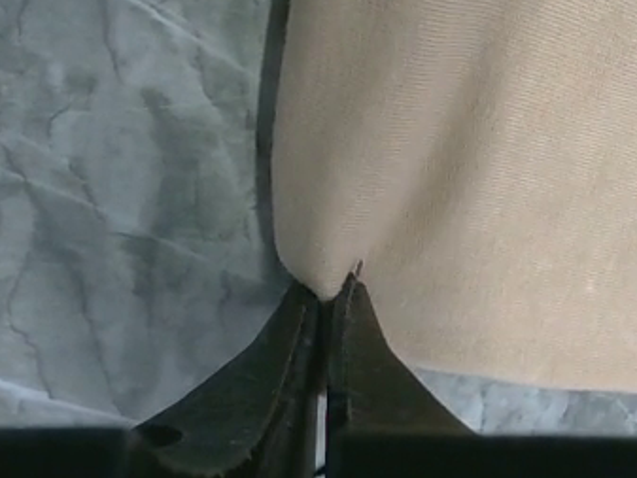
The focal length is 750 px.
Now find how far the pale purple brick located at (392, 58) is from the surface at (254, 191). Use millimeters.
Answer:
Not in view
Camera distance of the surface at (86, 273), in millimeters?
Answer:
139
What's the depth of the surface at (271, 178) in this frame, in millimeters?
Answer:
140
